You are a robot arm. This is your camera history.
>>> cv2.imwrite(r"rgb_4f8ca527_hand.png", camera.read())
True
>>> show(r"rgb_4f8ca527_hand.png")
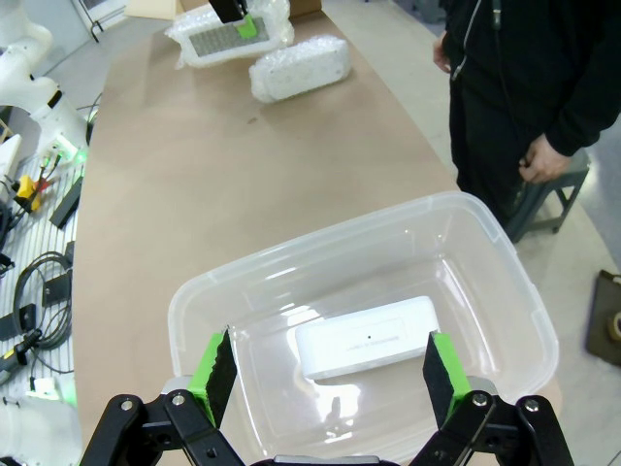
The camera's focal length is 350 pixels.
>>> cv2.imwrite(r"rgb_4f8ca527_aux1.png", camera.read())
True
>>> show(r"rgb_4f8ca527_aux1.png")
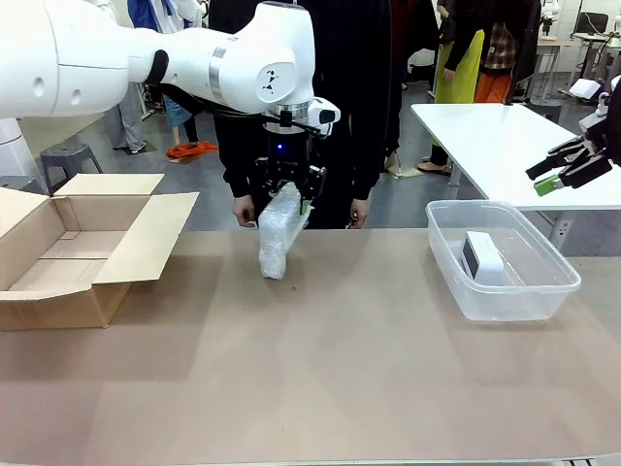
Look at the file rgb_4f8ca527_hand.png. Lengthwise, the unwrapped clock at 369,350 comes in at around 131 mm.
